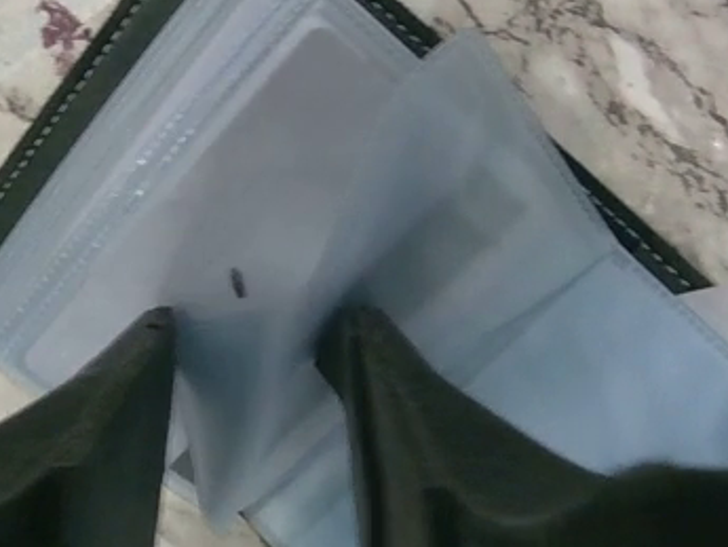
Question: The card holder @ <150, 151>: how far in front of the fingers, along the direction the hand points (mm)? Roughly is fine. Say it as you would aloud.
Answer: twenty-one millimetres

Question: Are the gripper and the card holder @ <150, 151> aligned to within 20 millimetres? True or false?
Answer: false

